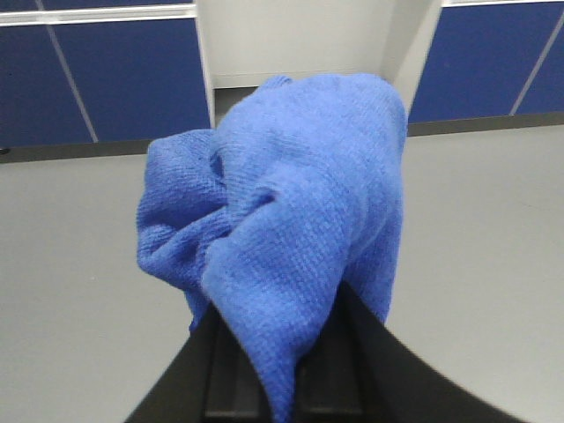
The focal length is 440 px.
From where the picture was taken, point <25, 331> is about 1133 millimeters away.
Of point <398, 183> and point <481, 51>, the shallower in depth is point <398, 183>.
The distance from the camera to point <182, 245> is 116 millimeters.
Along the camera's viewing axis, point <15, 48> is 1217 millimeters out.
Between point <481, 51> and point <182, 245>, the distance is 1504 millimeters.
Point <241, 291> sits 88 millimeters from the camera.
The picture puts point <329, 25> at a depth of 1654 millimeters.
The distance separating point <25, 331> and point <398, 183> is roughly 1277 millimeters.
